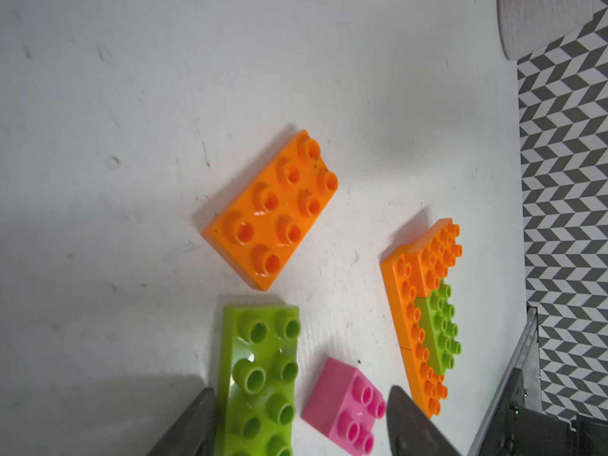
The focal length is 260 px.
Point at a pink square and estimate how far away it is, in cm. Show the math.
Position in the image: (343, 401)
Endpoints: (312, 392), (375, 422)
Size in pixels = sqrt((375 - 312)^2 + (422 - 392)^2) = 70 px
Actual size ≈ 3.4 cm
Distance from the camera = focal length * actual size / size in pixels = 260 * 3.4 / 70 = 12.6 cm
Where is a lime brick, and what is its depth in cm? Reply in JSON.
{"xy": [262, 378], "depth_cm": 9.2}
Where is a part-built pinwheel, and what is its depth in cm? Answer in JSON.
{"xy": [410, 303], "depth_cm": 17.4}
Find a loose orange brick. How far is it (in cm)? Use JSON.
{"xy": [272, 209], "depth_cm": 9.9}
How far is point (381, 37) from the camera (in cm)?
16.6
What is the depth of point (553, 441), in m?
0.298
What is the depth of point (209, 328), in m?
0.093
